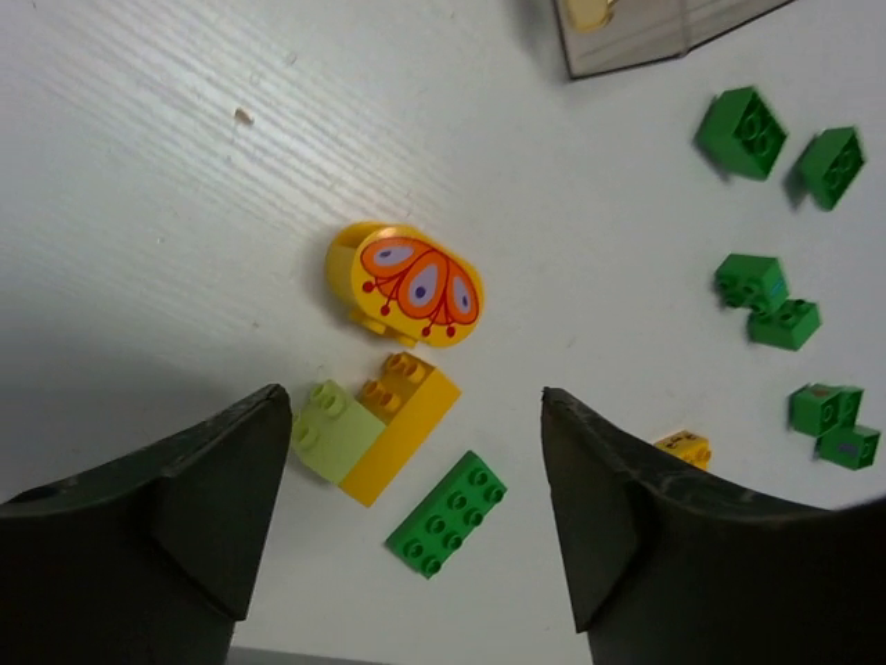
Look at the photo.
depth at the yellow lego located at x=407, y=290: 21.5 cm
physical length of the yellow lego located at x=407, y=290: 6.9 cm
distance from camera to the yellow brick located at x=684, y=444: 35.9 cm
